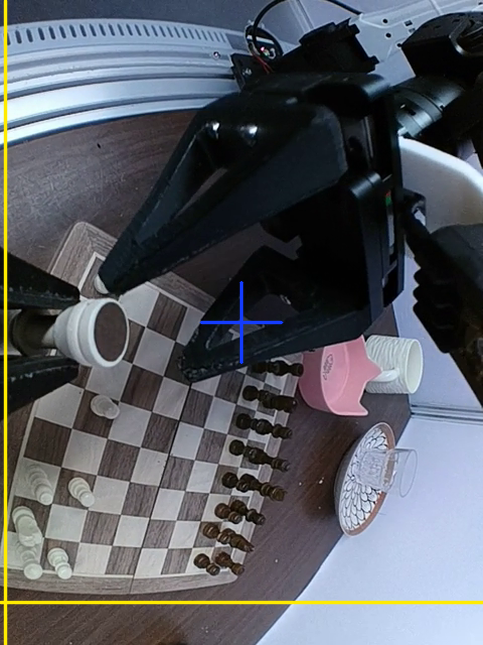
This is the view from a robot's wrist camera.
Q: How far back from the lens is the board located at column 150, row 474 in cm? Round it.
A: 26
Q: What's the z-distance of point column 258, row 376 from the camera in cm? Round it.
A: 35
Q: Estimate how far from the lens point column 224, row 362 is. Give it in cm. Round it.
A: 14
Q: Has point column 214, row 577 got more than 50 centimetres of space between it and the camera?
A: no
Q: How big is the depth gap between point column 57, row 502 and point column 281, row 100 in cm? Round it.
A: 11
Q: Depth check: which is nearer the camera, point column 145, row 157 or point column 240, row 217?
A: point column 240, row 217
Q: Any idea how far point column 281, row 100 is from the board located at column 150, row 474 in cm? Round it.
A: 27
